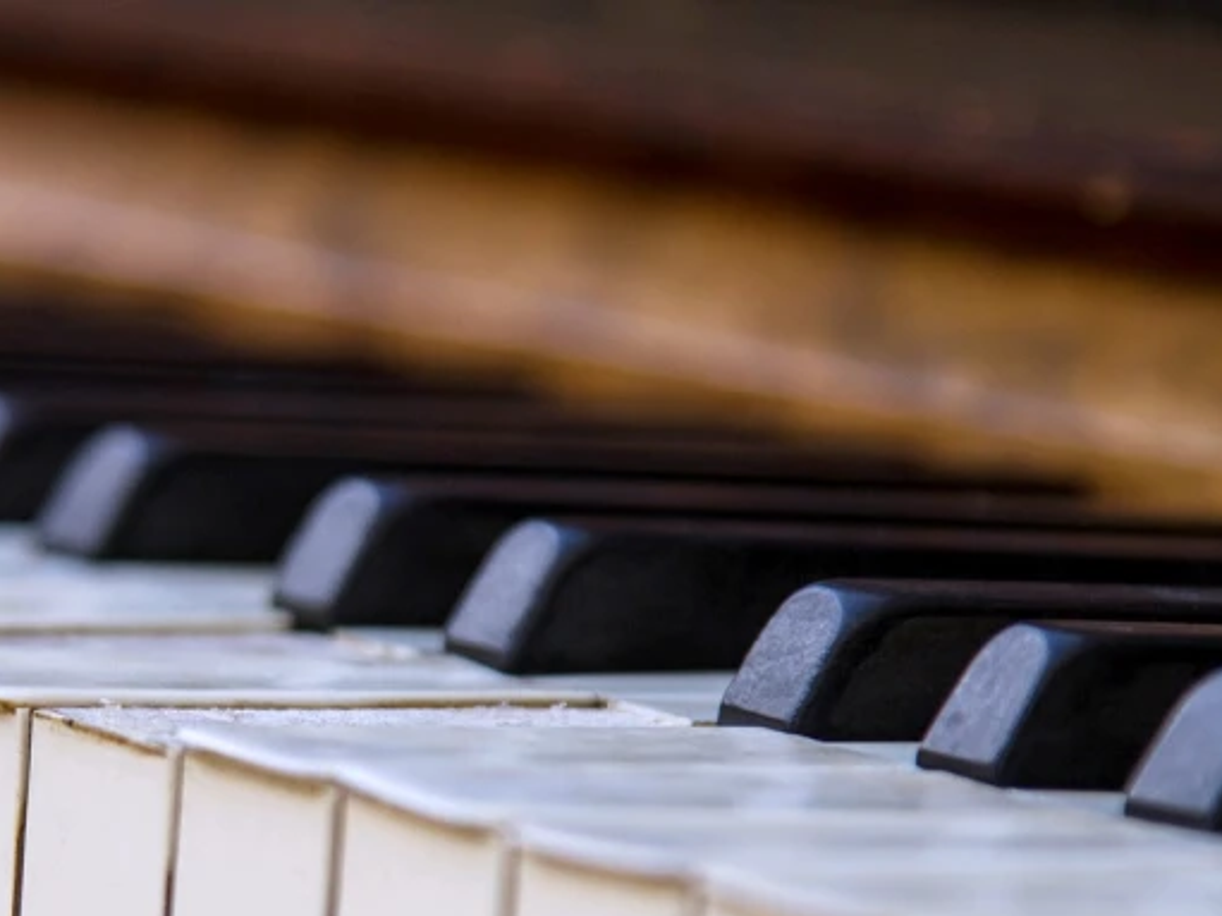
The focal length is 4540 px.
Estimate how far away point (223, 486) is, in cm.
41.4
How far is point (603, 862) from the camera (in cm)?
27.8
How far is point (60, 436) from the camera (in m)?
0.437
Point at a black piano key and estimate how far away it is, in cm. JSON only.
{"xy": [292, 472], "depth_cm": 41.9}
